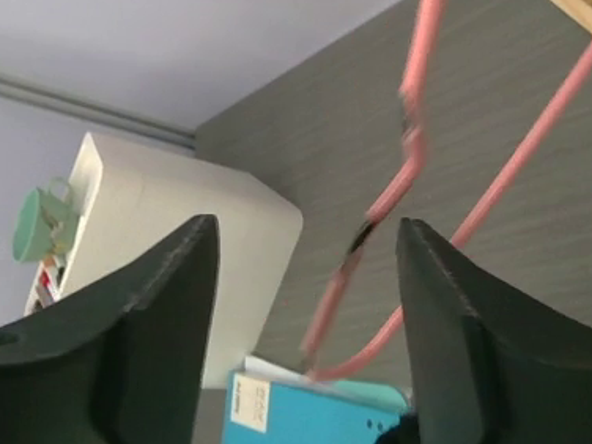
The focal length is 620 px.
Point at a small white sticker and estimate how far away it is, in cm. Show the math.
Position in the image: (252, 394)
Endpoints: (249, 426), (252, 378)
Span in pixels = sqrt((252 - 249)^2 + (426 - 378)^2) = 48 px
Physical span ≈ 5.9 cm
Distance = focal length * physical span / span in pixels = 620 * 5.9 / 48 = 76.2 cm
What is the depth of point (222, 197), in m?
0.753
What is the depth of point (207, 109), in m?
1.058
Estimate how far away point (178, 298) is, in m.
0.103
